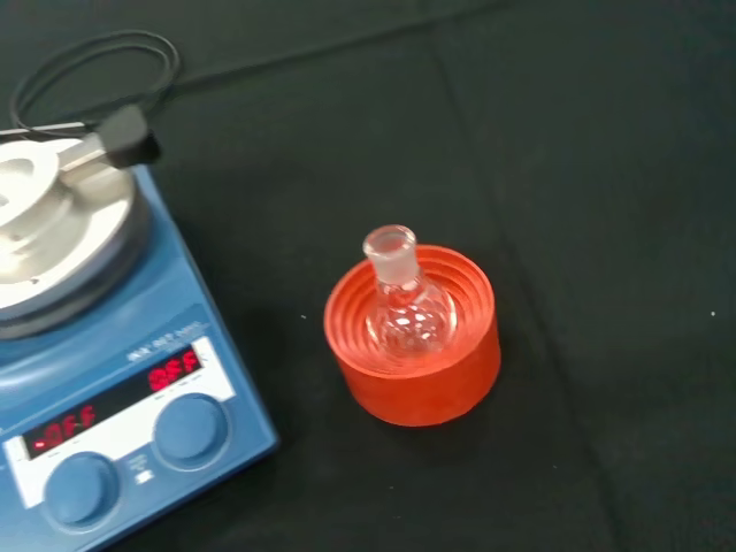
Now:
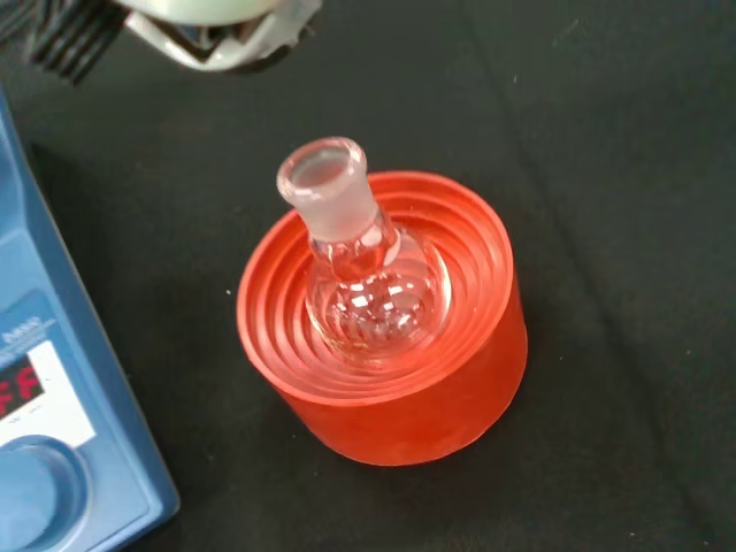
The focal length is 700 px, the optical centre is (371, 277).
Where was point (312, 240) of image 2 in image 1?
[378, 282]
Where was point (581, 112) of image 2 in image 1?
[542, 213]
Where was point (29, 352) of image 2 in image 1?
[193, 342]
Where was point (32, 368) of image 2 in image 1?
[194, 352]
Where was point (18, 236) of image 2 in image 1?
[183, 270]
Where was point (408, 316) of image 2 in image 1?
[428, 334]
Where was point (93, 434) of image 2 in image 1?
[233, 394]
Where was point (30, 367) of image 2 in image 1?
[192, 352]
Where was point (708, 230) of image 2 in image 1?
[616, 294]
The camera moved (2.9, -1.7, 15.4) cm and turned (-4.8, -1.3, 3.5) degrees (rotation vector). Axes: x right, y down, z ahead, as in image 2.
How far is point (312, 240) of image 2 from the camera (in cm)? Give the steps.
In image 1: (378, 282)
Lens distortion: small
With the camera's turn undone = (378, 282) rotated by (4.8, 1.3, -3.5) degrees = (392, 222)
Disparity in x = 392 - 312 = 80 px
Pixels from centre = 392 - 371 = 21 px
Depth = (focal length * move right - pixels from centre * move ahead) / disparity = (700 * 2.9 - 21 * 15.4) / 80 = (2030 - 323.4) / 80 = 1706.6 / 80 = 21.3 cm
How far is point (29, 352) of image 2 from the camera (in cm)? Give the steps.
In image 1: (193, 342)
Lens distortion: small
With the camera's turn undone = (193, 342) rotated by (4.8, 1.3, -3.5) degrees = (213, 293)
Disparity in x = 213 - 29 = 184 px
Pixels from centre = 213 - 371 = -158 px
Depth = (focal length * move right - pixels from centre * move ahead) / disparity = (700 * 2.9 - (-158) * 15.4) / 184 = (2030 - (-2433.2)) / 184 = 4463.2 / 184 = 24.3 cm
